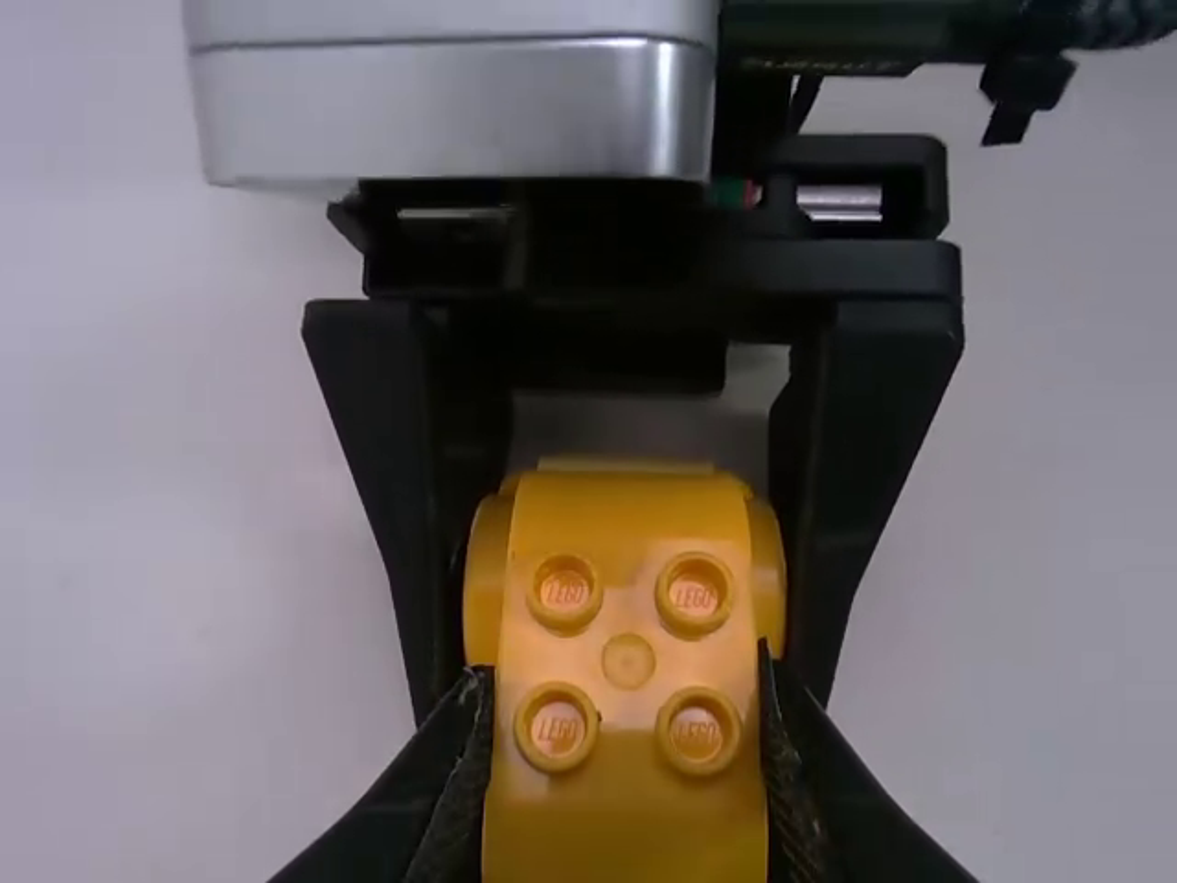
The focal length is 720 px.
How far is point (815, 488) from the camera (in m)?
0.11
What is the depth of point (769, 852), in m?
0.08
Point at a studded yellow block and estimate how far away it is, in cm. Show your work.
Pixel: (629, 707)
Edges: (493, 671), (758, 671)
Apparent size = 758 - 493 = 265 px
Physical size: about 3.3 cm
Distance = focal length * physical size / apparent size = 720 * 3.3 / 265 = 9.0 cm
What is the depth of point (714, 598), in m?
0.09
